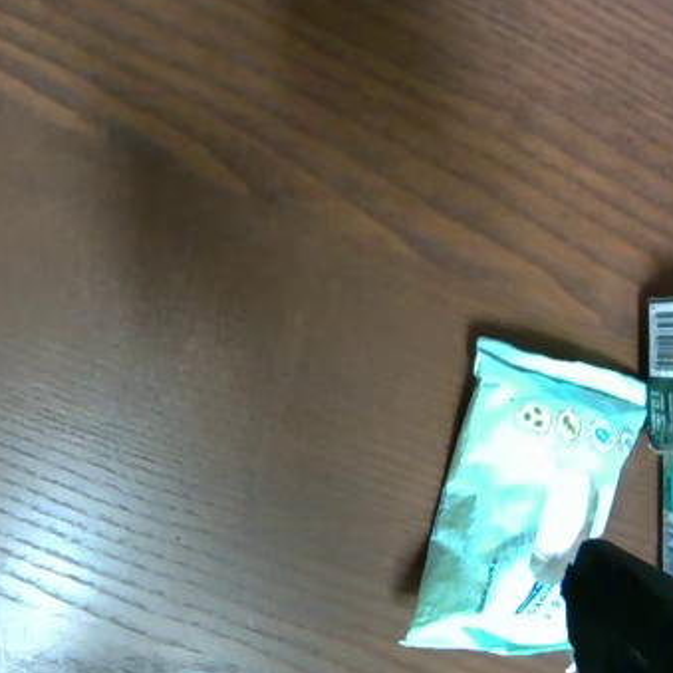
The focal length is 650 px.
distance camera to the pale green packet at (556, 411): 244 millimeters
true width of the pale green packet at (556, 411): 60 millimeters
the pale green packet at (556, 411) max extent: 117 millimeters
